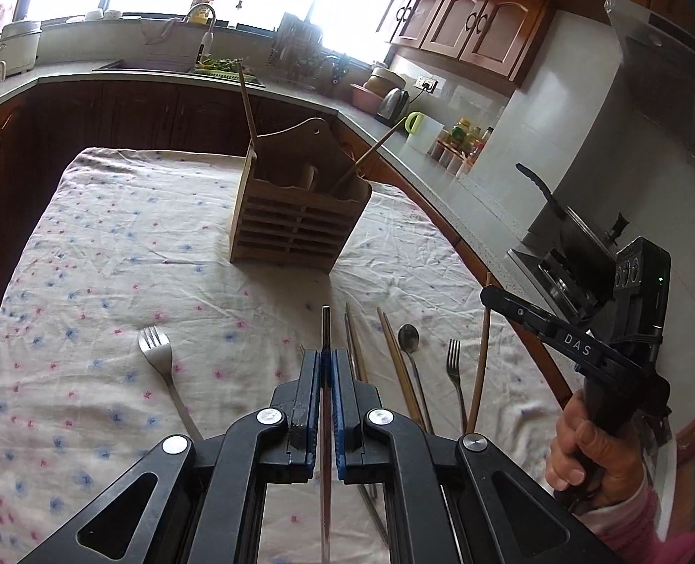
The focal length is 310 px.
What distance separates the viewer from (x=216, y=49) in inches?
46.70

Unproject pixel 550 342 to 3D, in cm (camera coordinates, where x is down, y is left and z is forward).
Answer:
(4.0, -13.7, 16.9)

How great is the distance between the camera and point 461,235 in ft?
2.325

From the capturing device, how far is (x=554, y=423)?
0.388 meters

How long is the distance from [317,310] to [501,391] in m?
0.300

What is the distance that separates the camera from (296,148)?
345 millimetres

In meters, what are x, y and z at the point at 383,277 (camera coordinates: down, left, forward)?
(-0.007, -0.057, 0.478)

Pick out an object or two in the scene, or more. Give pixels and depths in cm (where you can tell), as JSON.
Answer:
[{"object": "floral cloth", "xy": [114, 253], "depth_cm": 28.3}, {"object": "fork", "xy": [158, 357], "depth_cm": 22.3}, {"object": "pan", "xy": [569, 247], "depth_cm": 65.1}, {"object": "wooden slatted utensil holder", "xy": [297, 219], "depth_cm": 34.9}, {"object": "metal chopstick", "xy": [326, 333]}]

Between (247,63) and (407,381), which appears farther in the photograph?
(247,63)

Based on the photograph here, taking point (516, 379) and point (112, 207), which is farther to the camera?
point (516, 379)

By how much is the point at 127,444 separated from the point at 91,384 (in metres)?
0.062

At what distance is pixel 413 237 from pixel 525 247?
0.459m

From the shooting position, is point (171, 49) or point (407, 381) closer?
point (407, 381)

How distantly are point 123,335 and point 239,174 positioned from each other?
398 mm

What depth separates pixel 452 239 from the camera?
0.741 metres

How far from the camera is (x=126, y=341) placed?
0.738 ft

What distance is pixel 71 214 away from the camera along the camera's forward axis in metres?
0.285

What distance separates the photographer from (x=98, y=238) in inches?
11.19
